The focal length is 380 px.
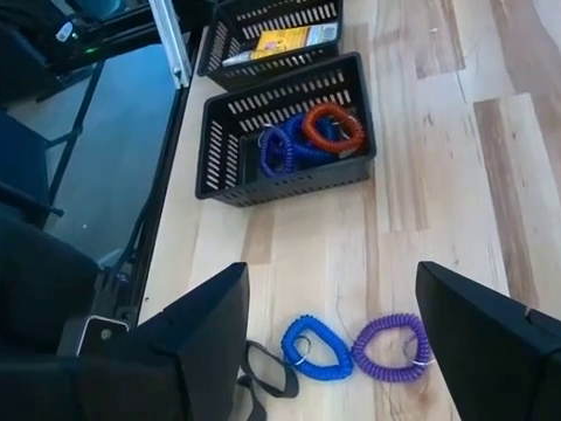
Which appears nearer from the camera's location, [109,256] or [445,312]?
[445,312]

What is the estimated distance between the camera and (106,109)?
217.0cm

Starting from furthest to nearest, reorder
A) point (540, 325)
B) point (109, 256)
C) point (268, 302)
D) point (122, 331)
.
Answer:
point (109, 256) → point (122, 331) → point (268, 302) → point (540, 325)

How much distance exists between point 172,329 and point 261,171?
0.311 m

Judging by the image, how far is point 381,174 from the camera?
1.068 ft

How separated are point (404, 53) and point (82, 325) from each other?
387 mm

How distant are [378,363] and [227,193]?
177mm

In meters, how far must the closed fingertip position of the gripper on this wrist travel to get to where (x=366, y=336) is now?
0.182

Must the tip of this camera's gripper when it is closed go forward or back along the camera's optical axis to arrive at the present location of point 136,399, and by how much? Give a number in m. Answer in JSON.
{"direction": "back", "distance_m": 0.061}

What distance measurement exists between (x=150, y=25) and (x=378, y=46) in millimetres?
367

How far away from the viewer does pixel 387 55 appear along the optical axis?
382mm

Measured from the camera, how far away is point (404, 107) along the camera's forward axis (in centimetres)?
34.6

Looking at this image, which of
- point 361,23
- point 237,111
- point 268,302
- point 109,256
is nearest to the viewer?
point 268,302

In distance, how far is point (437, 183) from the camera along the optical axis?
301mm

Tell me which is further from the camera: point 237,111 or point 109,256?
point 109,256

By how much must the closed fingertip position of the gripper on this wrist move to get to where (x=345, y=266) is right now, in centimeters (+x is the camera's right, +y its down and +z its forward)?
(3.5, 2.6, 19.6)

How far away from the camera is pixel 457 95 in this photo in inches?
12.94

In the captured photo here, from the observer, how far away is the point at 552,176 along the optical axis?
26.7 cm

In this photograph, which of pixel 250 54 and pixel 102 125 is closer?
pixel 250 54

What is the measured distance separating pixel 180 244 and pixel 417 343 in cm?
24.0

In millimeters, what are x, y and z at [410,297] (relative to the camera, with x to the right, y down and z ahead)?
(96, 64, 272)

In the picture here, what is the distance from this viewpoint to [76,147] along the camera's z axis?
2.122 m

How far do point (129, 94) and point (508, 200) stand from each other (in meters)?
2.221

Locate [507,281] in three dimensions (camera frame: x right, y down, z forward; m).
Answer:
(0.157, 0.049, 0.250)

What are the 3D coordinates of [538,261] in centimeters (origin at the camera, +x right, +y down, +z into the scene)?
(17.7, 3.5, 24.8)

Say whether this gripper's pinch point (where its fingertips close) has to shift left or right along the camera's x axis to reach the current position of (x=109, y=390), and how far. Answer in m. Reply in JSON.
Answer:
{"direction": "left", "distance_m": 0.036}

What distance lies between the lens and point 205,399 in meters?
0.071
